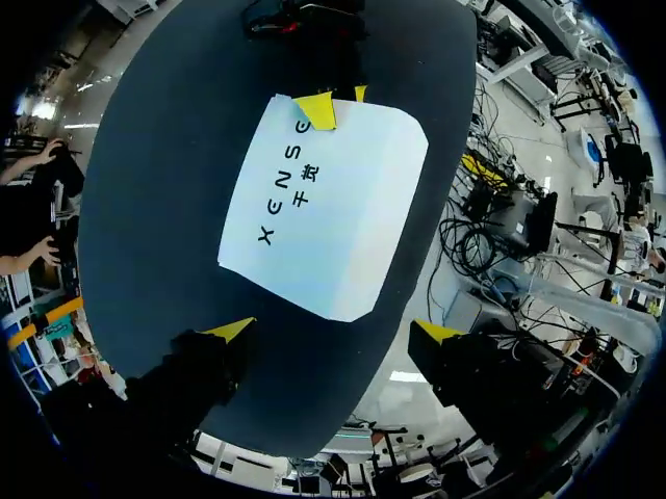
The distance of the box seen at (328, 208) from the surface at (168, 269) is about 10.3 in.
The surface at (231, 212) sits 8.5 in from the camera.
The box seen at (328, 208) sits 7.1 in from the camera.
